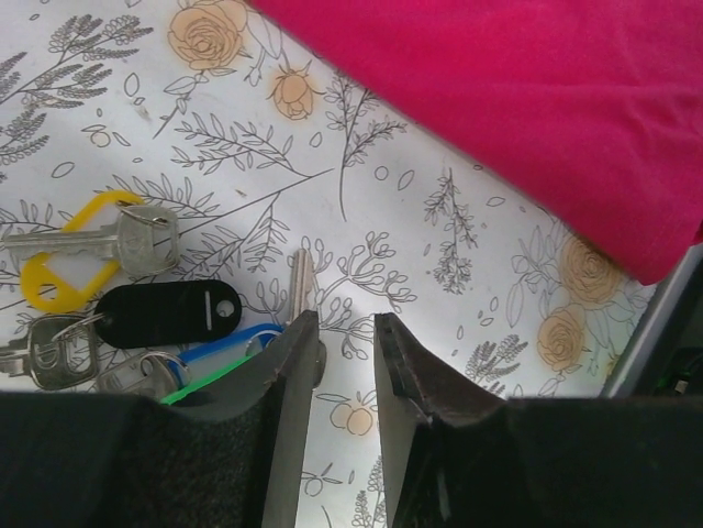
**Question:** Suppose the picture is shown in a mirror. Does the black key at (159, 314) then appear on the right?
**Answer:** yes

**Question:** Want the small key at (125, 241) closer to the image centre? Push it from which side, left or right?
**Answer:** left

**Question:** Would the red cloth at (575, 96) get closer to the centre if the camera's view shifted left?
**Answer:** no

